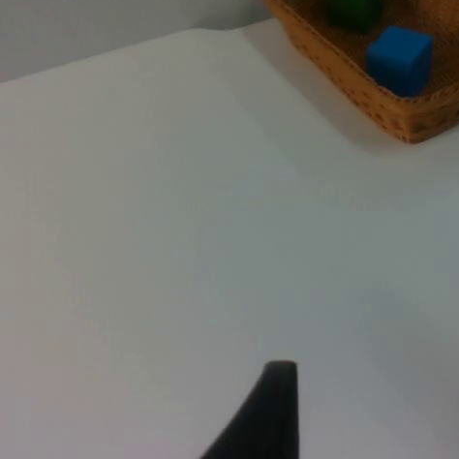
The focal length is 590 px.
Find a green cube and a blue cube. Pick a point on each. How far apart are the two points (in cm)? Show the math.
Green cube: at (355, 13), depth ≈ 67.2 cm
Blue cube: at (399, 59), depth ≈ 56.8 cm
Offset in the image plane ≈ 9.0 cm
Depth offset = 67.2 − 56.8 = 10.4 cm
Distance = √(offset in the image plane² + depth offset²) = √(9.0² + 10.4²) = 13.8 cm
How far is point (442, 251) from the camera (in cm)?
49.8
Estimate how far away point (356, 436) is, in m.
0.400
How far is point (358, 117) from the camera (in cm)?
61.5
